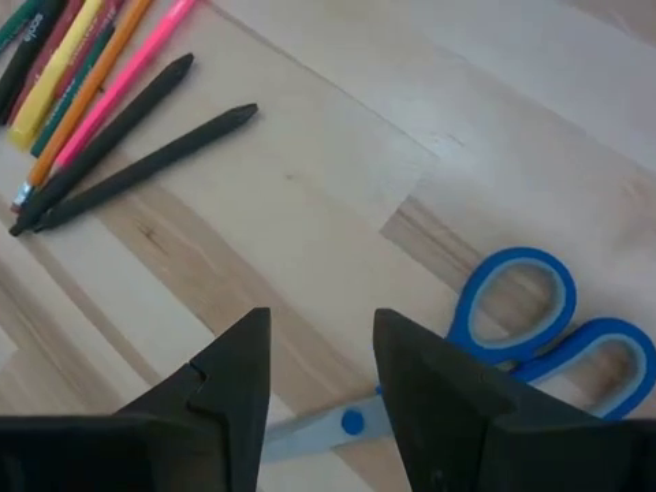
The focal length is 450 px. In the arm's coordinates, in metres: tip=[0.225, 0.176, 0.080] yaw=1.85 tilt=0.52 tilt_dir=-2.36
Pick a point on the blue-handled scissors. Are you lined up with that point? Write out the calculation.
Blue-handled scissors: pixel (540, 328)
Spot straight below the gripper: (361, 308)
Offset right in the picture ≈ 0.072 m
Offset up in the picture ≈ -0.006 m
Picture right, in the arm's axes = (cos(yaw), sin(yaw)) = (cos(1.85), sin(1.85)) = (-0.276, 0.961)
Picture up, in the arm's axes = (-sin(yaw), cos(yaw)) = (-0.961, -0.276)
Move = offset right × picture right + offset up × picture up = 0.072 × (-0.276, 0.961) + (-0.006) × (-0.961, -0.276) = (-0.014, 0.071) m
Goal = tip + move = (0.225, 0.176) + (-0.014, 0.071) = (0.211, 0.247) m
Distance to move = √((-0.014)² + 0.071²) = 0.072 m
Lined up (within 0.02 m)? 0.072 ≥ 0.02, so no
